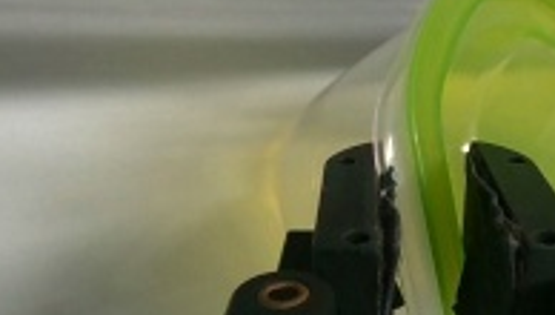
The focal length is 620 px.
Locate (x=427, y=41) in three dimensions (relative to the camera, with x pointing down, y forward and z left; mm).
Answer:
(-22, 114, -28)

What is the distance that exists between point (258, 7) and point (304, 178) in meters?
0.075

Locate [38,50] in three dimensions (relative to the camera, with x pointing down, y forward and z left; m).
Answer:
(-0.027, 0.167, 0.059)

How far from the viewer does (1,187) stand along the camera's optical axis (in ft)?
0.463

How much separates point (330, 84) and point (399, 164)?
104 mm

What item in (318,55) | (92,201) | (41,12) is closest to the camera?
(92,201)

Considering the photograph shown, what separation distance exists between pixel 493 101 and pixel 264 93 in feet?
0.238

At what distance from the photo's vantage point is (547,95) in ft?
0.512

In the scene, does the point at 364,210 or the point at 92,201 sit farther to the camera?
the point at 92,201

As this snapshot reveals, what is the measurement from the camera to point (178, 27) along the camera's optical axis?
19.5cm

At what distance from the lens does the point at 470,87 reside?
5.79 inches

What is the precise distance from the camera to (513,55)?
0.504 ft

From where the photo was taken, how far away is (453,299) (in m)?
0.096

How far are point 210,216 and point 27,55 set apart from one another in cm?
6.0

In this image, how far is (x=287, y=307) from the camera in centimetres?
7.0

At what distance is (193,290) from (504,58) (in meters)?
0.096

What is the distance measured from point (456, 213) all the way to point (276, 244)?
0.067 m

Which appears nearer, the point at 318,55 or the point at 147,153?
the point at 147,153

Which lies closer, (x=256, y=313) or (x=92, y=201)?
(x=256, y=313)

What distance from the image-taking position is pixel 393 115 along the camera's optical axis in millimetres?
108

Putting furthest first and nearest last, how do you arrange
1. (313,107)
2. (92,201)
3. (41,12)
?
(313,107) > (41,12) > (92,201)

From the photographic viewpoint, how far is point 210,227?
0.159 metres

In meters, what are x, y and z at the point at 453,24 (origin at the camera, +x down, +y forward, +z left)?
(-0.027, 0.122, -0.035)
